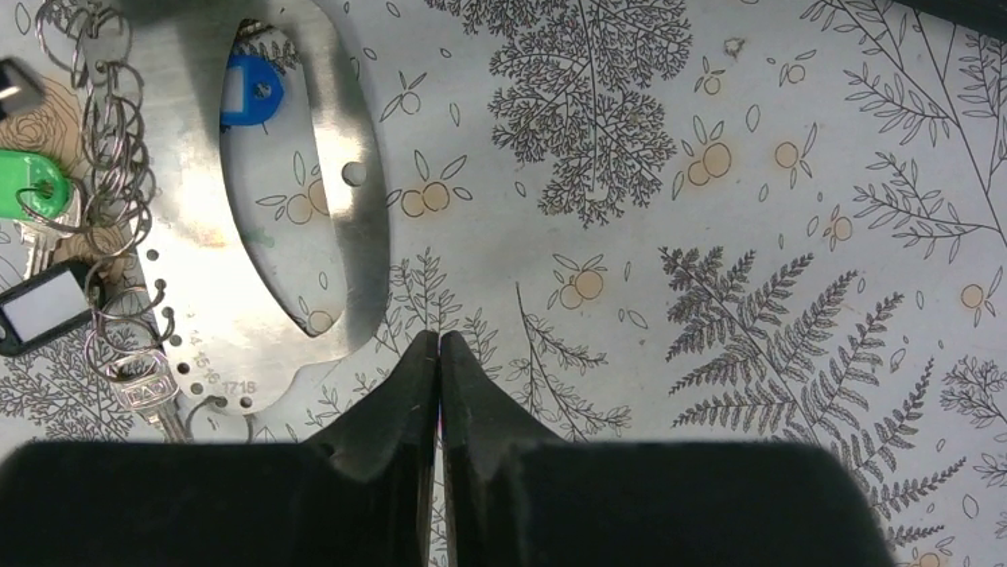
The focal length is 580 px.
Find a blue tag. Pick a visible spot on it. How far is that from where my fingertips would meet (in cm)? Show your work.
Where the fingertips would meet: pixel (438, 343), depth ≈ 14.9 cm
Blue tag: pixel (263, 90), depth ≈ 18.9 cm
Forward = object depth - fingertip depth = 18.9 - 14.9 = 4.0 cm
Right of the fingertips ≈ -5.7 cm
Down from the fingertips ≈ -7.7 cm
Total distance = √(forward² + right² + down²) = √(4.0² + (-5.7)² + (-7.7)²) = 10.4 cm
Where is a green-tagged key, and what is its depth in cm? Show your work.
Location: (14, 171)
Opposite edges: (13, 218), (20, 152)
Span in the image = √((20 - 13)² + (218 - 152)²) = 66 px
Real span ≈ 2.2 cm
Distance from the camera = focal length × real span / span in the image = 580 × 2.2 / 66 = 19.3 cm
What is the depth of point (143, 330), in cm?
20.1
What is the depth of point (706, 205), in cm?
19.9
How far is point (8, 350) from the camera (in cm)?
19.7
